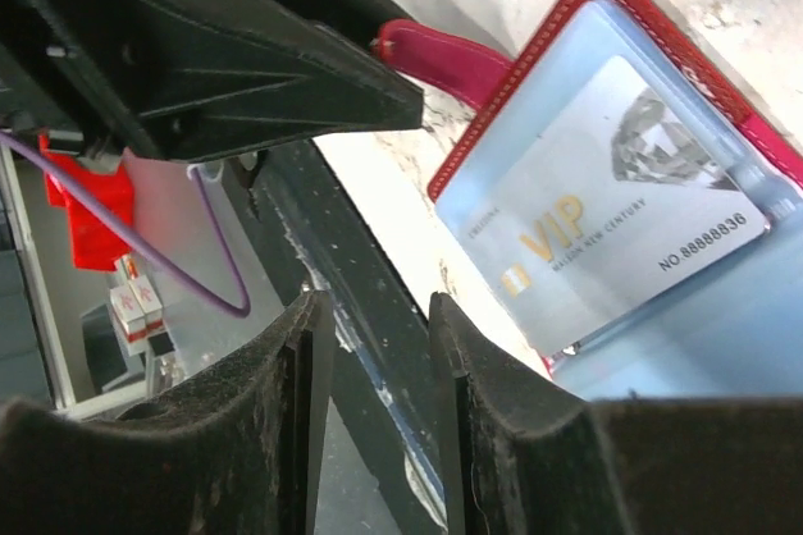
> Edge to edge, how wide is the pale VIP card at column 616, row 209? In m, please.
0.054 meters.
> what depth is the pale VIP card at column 616, row 209 at
In m, please.
0.149 meters.
